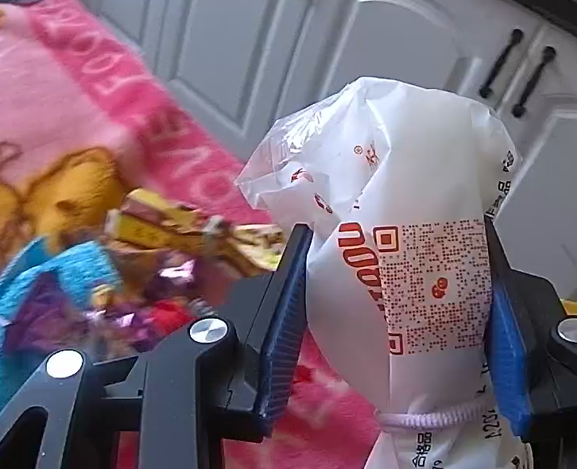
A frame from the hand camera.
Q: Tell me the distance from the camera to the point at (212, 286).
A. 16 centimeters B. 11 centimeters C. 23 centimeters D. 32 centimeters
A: D
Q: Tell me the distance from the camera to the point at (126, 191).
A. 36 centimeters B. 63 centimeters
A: A
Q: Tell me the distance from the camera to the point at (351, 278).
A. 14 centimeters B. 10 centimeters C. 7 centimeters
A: B
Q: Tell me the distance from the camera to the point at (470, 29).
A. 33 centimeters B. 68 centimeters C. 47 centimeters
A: B
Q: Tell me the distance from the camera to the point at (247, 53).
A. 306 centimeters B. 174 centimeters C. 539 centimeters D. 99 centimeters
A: D
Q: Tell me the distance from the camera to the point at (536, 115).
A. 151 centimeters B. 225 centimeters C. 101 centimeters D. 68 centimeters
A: D
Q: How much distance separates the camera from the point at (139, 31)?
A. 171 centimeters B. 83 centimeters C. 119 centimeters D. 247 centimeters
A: C
